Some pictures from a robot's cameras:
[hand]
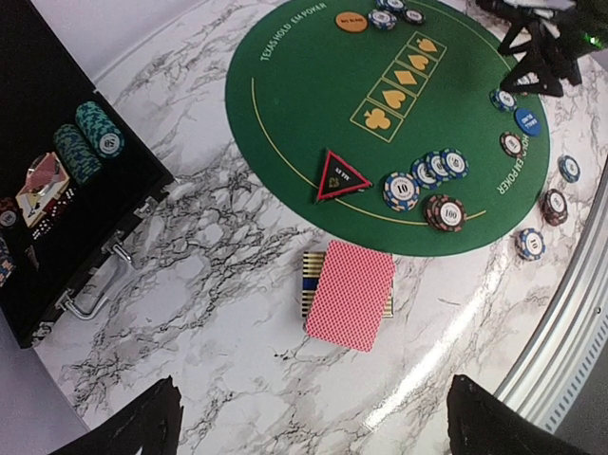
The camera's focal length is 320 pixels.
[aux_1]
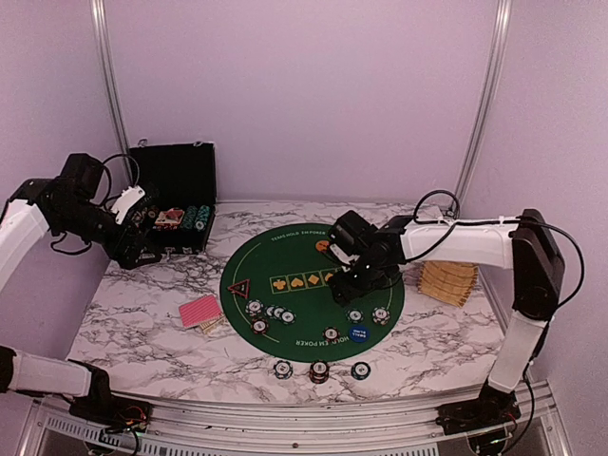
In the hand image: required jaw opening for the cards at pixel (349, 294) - 0.066 m
